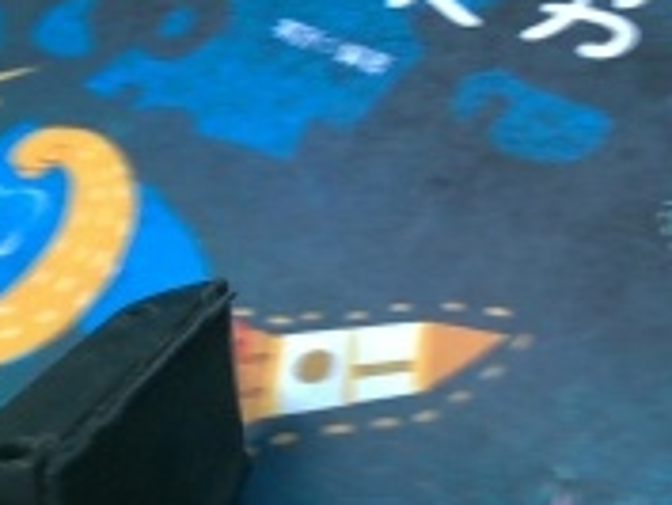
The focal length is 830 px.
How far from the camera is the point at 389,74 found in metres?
0.133

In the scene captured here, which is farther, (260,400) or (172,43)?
(172,43)

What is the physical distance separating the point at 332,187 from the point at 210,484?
0.053 meters

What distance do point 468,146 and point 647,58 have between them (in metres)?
0.031

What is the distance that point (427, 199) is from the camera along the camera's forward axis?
11.8cm

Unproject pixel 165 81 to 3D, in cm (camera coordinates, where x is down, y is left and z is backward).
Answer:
(-2.8, 2.7, -14.6)

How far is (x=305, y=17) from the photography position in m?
0.145

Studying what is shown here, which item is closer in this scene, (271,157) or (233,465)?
(233,465)

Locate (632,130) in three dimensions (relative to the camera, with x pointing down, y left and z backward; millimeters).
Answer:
(-18, -43, -115)

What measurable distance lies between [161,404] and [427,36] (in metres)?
0.084

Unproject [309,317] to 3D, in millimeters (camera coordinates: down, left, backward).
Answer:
(9, 3, -113)

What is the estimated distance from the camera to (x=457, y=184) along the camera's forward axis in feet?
0.387

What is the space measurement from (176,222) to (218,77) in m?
0.028

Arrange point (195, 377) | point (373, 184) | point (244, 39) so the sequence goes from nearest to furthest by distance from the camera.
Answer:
1. point (195, 377)
2. point (373, 184)
3. point (244, 39)

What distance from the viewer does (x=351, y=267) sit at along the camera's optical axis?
11.5 centimetres

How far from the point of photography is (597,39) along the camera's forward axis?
12.6cm

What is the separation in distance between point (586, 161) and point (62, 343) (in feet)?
0.247

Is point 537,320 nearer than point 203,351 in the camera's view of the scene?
No

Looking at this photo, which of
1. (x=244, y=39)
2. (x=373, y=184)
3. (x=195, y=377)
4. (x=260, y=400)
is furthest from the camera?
(x=244, y=39)

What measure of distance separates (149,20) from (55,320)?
6.0 cm

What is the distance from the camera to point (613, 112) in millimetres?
118

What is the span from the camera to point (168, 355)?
0.076 metres

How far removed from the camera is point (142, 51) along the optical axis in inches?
5.94
